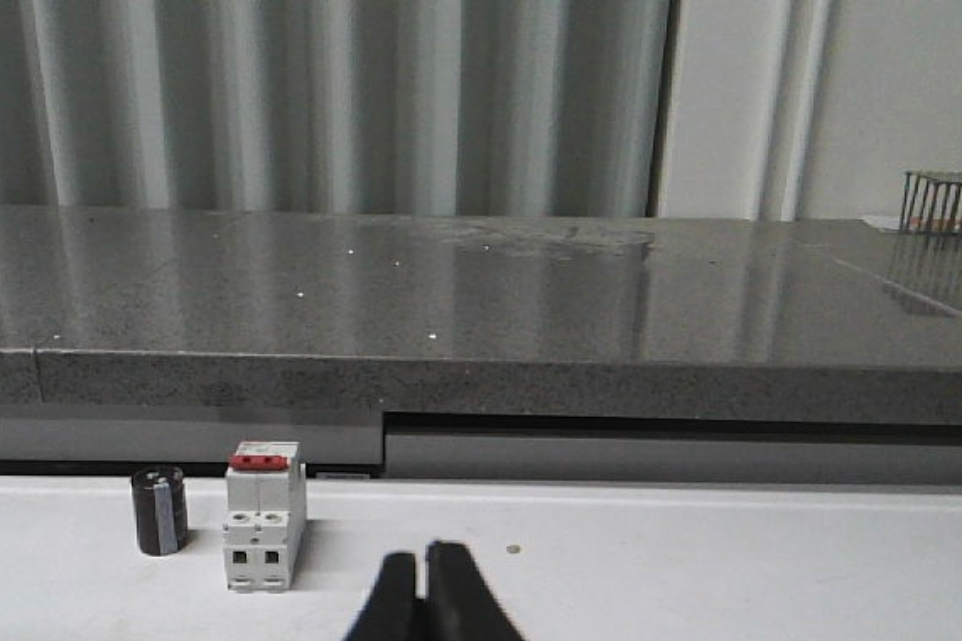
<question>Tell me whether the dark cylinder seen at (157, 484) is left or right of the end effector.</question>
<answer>Left.</answer>
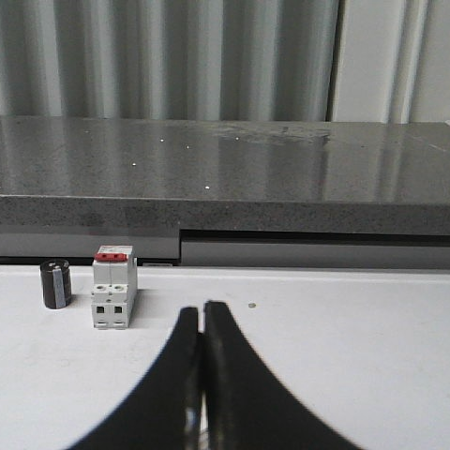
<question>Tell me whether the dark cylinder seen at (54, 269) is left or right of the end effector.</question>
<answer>Left.</answer>
